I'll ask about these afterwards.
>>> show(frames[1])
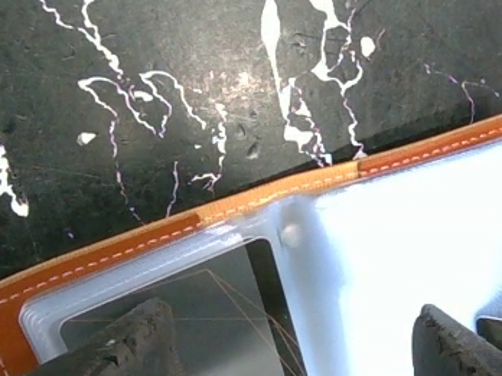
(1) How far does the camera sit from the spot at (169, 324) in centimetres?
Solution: Its depth is about 14.5cm.
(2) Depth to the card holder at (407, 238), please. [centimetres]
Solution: Close to 16.5cm.
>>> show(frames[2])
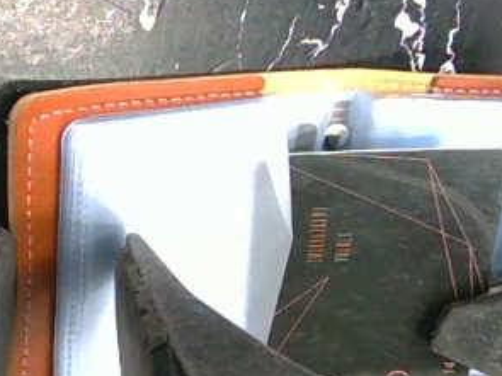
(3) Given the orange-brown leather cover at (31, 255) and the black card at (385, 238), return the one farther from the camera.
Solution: The black card.
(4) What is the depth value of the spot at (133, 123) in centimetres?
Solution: It's 14.0cm away.
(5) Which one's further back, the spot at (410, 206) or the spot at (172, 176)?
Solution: Looks like the spot at (410, 206).
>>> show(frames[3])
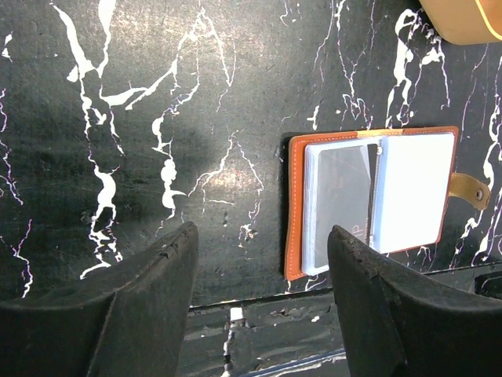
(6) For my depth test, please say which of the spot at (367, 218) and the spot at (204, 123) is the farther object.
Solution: The spot at (367, 218).
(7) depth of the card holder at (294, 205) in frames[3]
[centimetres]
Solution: I'd estimate 22.5cm.
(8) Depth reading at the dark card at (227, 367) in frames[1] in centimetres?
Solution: It's roughly 15.9cm from the lens.
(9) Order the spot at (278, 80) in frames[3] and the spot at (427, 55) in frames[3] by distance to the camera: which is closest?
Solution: Should be the spot at (278, 80) in frames[3].
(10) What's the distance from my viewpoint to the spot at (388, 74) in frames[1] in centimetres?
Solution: The spot at (388, 74) in frames[1] sits about 16.4cm away.
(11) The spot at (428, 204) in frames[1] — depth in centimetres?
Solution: Looks like 16.3cm.
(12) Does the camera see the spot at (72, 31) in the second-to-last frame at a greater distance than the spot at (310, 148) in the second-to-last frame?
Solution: nope
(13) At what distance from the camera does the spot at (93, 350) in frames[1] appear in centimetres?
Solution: 11.0cm from the camera.
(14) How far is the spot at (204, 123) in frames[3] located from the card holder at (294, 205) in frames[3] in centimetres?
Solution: The distance is about 7.9cm.
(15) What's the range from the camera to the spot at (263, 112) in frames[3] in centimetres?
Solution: The camera is 20.9cm from the spot at (263, 112) in frames[3].
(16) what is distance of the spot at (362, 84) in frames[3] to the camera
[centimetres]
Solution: Maybe 23.4cm.
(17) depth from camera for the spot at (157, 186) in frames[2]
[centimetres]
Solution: Roughly 14.7cm.
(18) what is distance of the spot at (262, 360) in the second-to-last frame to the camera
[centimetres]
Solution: Approximately 8.7cm.
